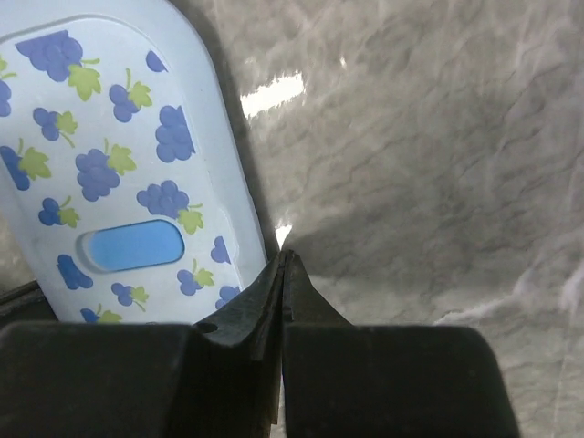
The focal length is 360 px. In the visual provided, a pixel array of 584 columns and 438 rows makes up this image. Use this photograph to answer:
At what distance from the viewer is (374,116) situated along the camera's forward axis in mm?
120

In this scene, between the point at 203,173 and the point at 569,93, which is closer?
the point at 569,93

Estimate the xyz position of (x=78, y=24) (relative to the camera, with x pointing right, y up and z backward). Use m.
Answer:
(-0.073, 0.064, -0.117)

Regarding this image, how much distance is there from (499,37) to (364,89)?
4.1 centimetres

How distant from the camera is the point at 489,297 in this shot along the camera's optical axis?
0.135 metres

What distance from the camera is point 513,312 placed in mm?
135

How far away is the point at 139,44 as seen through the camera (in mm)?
118

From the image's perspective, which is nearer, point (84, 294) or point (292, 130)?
point (292, 130)

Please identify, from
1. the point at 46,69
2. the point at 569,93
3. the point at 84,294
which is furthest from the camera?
the point at 84,294

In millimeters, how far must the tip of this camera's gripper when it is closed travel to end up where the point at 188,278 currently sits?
41

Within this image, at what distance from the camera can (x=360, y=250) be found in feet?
0.463

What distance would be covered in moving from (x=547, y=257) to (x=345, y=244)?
7.0 cm

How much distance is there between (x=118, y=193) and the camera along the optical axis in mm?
138

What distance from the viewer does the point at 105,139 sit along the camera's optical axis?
0.130 m

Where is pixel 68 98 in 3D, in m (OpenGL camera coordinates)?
(-0.082, 0.042, -0.126)

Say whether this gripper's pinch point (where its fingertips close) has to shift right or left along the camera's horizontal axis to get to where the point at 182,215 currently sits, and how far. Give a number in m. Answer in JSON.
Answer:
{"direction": "left", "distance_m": 0.040}

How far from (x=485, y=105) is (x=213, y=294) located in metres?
0.122

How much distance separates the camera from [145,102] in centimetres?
12.4

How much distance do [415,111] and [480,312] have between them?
0.081 metres

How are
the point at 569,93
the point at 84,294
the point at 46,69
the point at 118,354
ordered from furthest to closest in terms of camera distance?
the point at 84,294, the point at 46,69, the point at 569,93, the point at 118,354

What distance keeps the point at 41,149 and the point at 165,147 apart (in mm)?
49

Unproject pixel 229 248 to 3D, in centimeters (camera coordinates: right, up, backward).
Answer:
(-2.7, -1.3, -14.2)

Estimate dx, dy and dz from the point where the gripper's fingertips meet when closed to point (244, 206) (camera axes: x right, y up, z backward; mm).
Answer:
(-16, 22, 11)

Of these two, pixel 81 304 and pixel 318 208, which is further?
pixel 81 304

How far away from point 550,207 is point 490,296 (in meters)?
0.039

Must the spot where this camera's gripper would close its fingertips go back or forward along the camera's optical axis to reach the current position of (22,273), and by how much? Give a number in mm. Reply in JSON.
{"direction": "forward", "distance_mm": 56}

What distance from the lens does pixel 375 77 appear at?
0.377ft
